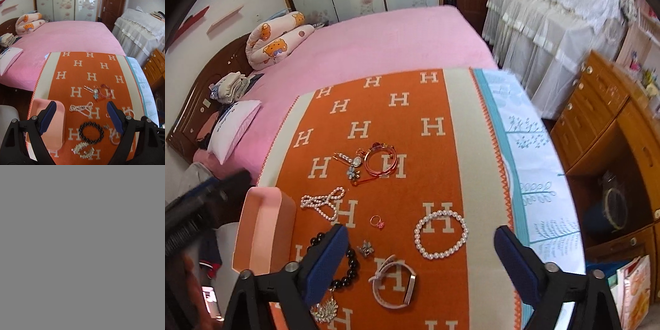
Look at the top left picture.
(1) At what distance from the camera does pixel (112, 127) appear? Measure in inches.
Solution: Approx. 10.1 in.
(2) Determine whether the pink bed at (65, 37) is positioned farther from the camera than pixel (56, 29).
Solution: No.
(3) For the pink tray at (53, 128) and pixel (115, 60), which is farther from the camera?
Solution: Pixel (115, 60).
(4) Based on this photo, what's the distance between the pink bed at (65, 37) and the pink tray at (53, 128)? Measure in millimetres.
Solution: Approx. 1026 mm.
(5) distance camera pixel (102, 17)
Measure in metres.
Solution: Approx. 2.290 m.
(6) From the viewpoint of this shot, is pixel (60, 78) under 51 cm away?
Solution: Yes.
